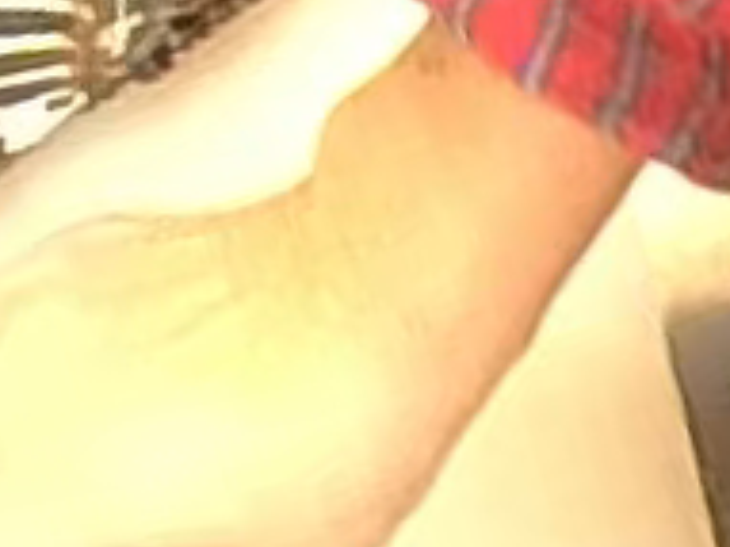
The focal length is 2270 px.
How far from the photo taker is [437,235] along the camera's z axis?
386 millimetres

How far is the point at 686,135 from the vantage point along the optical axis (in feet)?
1.202

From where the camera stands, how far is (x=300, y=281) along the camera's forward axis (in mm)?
401

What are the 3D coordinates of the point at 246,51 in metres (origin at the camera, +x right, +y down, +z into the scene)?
(-0.028, -0.052, 0.527)

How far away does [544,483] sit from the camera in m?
0.497

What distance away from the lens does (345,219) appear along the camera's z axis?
0.402 meters

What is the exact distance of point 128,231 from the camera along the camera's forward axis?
0.435 metres

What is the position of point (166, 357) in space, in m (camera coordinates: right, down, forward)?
(-0.035, 0.015, 0.402)

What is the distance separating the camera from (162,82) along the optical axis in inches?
20.55

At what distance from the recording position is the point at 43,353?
41.2 centimetres

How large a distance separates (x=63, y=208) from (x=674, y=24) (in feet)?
0.633

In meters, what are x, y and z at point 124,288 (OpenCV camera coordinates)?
(-0.045, 0.003, 0.420)

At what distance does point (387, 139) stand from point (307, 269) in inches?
1.06

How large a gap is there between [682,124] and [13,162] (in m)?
0.197

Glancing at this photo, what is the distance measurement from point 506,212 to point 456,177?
0.010 meters

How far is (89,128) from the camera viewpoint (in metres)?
0.518
